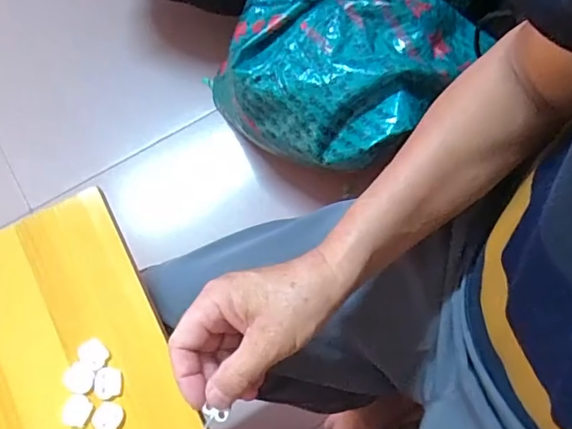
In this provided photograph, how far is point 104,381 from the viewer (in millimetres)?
382

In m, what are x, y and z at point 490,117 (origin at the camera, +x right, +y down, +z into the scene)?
(0.150, -0.072, 0.367)

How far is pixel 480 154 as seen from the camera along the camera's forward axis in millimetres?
369

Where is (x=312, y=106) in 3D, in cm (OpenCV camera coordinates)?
(3.7, -15.2, 70.2)

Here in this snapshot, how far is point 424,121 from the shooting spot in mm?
383

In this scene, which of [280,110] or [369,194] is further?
[280,110]

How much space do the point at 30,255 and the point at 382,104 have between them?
19.38 inches

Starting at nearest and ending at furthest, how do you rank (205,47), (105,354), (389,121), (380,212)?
(380,212)
(105,354)
(389,121)
(205,47)

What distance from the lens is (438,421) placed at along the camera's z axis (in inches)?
18.98

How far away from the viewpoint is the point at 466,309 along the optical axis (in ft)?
1.485

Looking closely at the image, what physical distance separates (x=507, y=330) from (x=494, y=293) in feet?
0.095

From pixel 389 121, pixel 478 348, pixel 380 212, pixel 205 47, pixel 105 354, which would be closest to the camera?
pixel 380 212

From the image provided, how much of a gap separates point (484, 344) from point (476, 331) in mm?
13

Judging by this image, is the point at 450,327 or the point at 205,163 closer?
the point at 450,327

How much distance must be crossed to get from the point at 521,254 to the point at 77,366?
33.8cm

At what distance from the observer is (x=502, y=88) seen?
1.203 ft

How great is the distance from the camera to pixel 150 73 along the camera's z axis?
101.1 centimetres

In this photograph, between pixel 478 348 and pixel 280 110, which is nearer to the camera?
pixel 478 348

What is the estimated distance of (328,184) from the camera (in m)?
0.988

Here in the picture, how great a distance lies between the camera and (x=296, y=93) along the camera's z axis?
27.80 inches

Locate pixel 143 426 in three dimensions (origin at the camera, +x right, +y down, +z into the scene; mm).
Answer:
(-108, 161, 378)

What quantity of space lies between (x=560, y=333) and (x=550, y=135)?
0.488ft

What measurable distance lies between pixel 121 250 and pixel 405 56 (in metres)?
0.486
